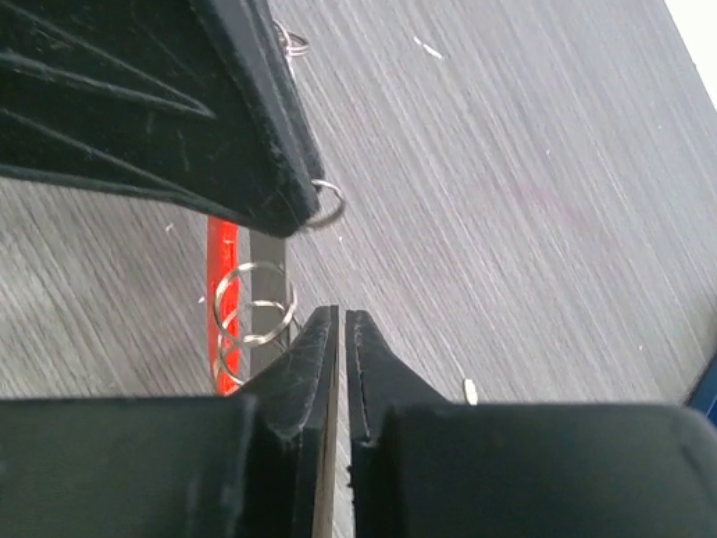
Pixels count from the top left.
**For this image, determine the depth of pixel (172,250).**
235 millimetres

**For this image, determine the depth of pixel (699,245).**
453 millimetres

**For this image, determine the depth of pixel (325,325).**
128 millimetres

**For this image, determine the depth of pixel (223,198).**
114 millimetres

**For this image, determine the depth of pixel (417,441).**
41 millimetres

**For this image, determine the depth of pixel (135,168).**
105 millimetres

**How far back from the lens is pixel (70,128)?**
97 millimetres

